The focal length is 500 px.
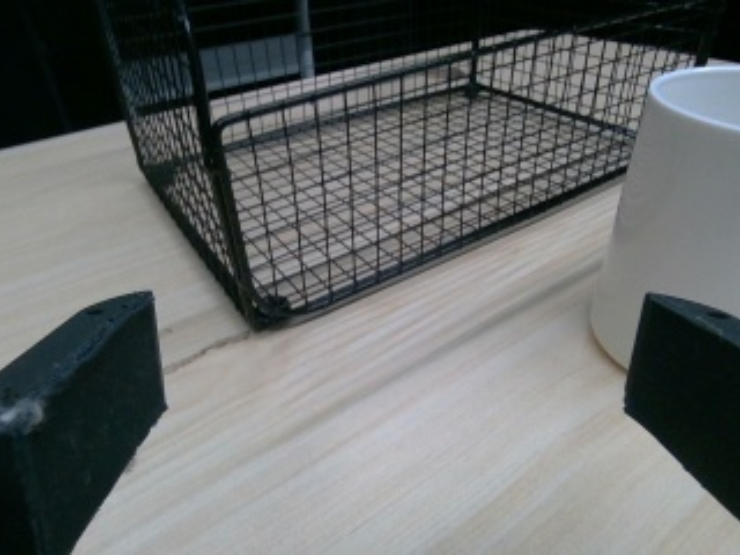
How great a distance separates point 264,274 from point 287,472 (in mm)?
112

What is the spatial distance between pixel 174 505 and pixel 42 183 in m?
0.292

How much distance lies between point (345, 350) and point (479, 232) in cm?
10.7

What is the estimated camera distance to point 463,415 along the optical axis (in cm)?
18.4

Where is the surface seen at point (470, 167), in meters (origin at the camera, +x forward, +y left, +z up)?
(0.345, -0.068, 0.075)

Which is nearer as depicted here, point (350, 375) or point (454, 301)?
point (350, 375)

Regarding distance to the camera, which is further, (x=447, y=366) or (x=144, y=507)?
(x=447, y=366)

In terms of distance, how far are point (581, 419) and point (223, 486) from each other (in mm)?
127

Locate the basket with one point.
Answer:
(415, 163)

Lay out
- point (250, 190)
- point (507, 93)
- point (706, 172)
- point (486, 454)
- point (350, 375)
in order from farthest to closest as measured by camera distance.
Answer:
point (507, 93) > point (250, 190) > point (350, 375) > point (486, 454) > point (706, 172)

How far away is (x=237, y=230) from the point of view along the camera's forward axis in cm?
18.3

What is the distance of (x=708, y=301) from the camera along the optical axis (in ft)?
0.538

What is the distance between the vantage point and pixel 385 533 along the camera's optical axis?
0.150 m

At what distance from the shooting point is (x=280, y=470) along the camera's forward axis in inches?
6.54

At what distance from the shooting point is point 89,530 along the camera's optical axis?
0.491 ft

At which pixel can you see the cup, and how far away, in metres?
(727, 209), 0.147 metres

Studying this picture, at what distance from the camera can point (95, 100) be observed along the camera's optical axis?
1830mm

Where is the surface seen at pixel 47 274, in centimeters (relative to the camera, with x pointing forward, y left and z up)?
(25.8, 17.2, 0.2)

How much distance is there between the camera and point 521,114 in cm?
43.5
